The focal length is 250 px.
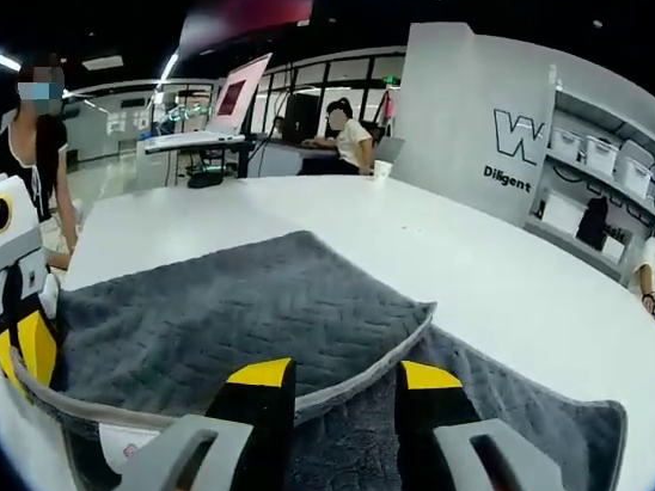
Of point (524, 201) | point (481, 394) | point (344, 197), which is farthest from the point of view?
point (524, 201)

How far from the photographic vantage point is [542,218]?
149.7 cm

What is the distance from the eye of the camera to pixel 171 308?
0.194m

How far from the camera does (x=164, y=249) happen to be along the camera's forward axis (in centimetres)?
29.0

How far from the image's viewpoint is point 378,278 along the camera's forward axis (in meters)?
0.305

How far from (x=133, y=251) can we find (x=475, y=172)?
2.773 m

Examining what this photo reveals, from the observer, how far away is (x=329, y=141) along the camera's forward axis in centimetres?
243.4

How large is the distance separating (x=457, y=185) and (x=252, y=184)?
2407mm

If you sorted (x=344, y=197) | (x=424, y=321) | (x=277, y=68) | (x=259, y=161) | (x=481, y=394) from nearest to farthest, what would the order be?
(x=481, y=394) → (x=424, y=321) → (x=344, y=197) → (x=259, y=161) → (x=277, y=68)

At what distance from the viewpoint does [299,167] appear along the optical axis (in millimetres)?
2178

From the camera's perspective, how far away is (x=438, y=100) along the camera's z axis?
2237 millimetres

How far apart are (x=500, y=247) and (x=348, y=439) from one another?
564 millimetres

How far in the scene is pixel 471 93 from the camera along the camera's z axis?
1975 mm

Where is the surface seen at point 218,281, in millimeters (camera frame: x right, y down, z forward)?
(-114, 37, 244)

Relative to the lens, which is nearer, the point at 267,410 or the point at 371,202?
the point at 267,410

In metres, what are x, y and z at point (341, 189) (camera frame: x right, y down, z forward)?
(0.040, -0.167, 0.738)

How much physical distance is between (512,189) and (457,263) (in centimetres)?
236.6

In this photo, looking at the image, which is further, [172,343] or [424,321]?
[424,321]

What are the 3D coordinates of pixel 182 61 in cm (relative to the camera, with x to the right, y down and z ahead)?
(-299.0, -371.7, 343.4)

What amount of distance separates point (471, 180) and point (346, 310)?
8.678 feet

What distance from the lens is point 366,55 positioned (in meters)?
3.236

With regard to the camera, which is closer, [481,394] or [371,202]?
[481,394]

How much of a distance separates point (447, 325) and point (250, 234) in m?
0.294
